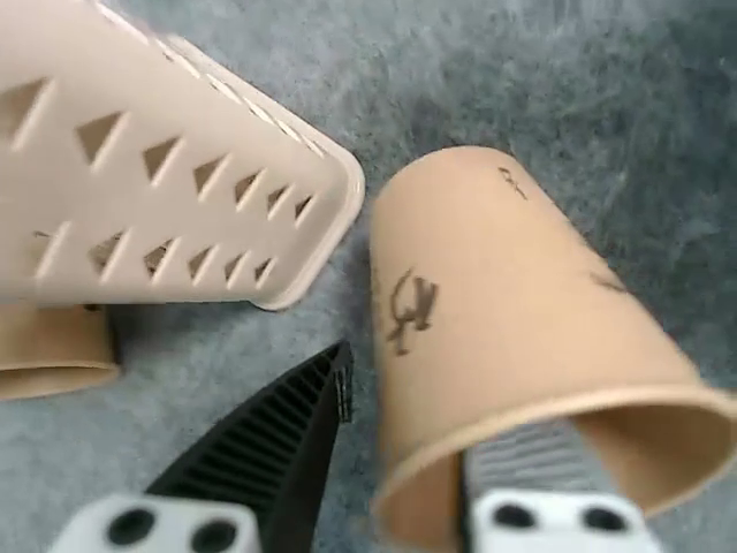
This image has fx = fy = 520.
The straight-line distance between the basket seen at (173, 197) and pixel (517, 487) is 10 centimeters.
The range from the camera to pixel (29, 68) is 9 centimeters.
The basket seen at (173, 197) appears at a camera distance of 13 centimeters.
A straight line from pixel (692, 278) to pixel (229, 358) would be 17 centimeters long.
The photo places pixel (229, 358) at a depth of 22 centimeters.
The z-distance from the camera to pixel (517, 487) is 8 centimeters.
